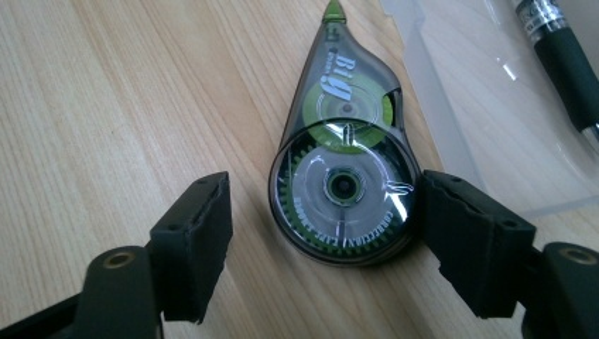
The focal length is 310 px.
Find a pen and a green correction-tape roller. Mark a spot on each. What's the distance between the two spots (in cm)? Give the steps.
Pen: pixel (558, 48), depth ≈ 11.3 cm
Green correction-tape roller: pixel (346, 173), depth ≈ 9.9 cm
Offset across the image ≈ 9.3 cm
Depth offset = 11.3 - 9.9 = 1.4 cm
Distance = √(offset across the image² + depth offset²) = √(9.3² + 1.4²) = 9.4 cm
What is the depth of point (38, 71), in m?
0.130
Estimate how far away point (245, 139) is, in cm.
11.8
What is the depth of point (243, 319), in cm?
9.9
